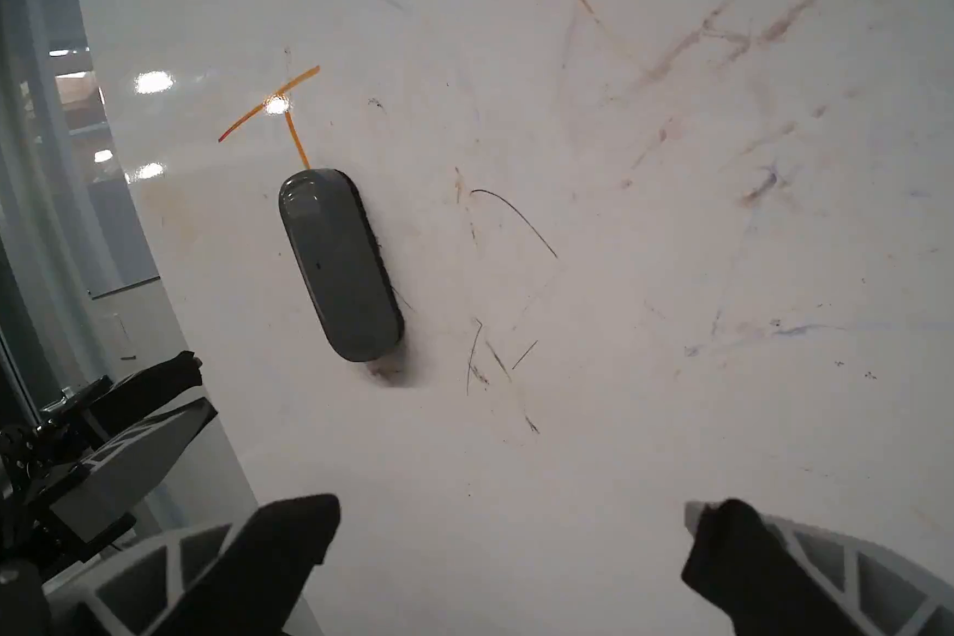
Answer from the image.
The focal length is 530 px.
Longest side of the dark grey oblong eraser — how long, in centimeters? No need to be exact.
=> 12
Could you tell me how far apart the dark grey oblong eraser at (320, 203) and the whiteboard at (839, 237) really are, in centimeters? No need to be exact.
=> 27
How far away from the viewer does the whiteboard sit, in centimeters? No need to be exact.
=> 20
